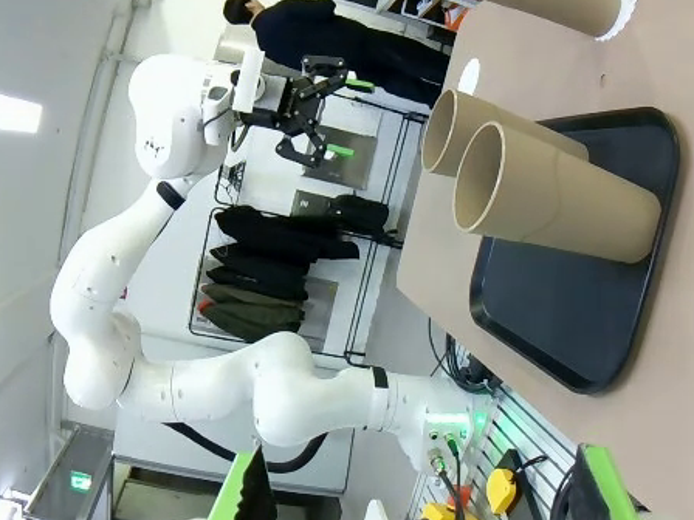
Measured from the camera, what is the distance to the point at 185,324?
4336 millimetres

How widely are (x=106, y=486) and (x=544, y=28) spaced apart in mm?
5036

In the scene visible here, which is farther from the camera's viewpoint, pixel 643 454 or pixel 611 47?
pixel 611 47

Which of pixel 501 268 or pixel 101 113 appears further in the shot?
pixel 101 113

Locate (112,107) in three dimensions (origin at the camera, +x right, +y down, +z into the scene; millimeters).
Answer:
(-1907, -1241, 4178)

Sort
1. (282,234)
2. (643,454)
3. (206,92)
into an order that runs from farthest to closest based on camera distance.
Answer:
(282,234) → (206,92) → (643,454)

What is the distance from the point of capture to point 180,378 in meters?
0.933

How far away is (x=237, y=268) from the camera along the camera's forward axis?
389.9cm

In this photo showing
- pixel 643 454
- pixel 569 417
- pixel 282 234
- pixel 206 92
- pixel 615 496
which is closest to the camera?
pixel 615 496

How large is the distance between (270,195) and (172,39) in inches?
60.47

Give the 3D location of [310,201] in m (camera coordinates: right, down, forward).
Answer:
(-0.281, -0.443, 4.271)

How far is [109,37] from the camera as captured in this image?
3.923 meters

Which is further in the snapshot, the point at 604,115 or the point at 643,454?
the point at 604,115

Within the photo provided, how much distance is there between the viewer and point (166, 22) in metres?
4.160

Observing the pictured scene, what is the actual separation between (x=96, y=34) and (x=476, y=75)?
3.744m

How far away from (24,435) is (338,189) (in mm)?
3161

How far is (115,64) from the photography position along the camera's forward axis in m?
4.067

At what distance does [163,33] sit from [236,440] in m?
3.374

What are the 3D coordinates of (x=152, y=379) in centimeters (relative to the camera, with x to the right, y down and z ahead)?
(-33.7, 20.0, 91.2)

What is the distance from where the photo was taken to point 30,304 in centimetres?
360.0

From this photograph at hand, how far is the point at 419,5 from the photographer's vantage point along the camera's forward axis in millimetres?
3360

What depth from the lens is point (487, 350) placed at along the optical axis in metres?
0.680

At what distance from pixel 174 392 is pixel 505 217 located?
2.374 ft
